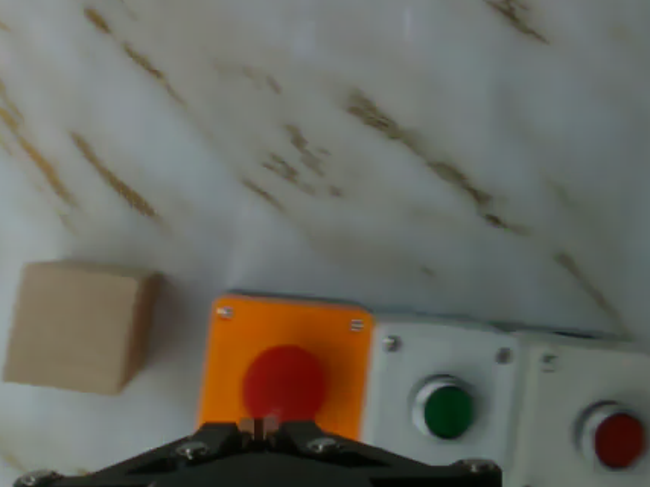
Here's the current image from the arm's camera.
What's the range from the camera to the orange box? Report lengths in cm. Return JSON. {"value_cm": 30.9}
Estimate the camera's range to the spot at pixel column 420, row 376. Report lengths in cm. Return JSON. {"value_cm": 32.8}
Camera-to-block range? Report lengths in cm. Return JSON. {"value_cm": 33.1}
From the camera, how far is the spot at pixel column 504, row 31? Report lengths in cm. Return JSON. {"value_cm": 40.0}
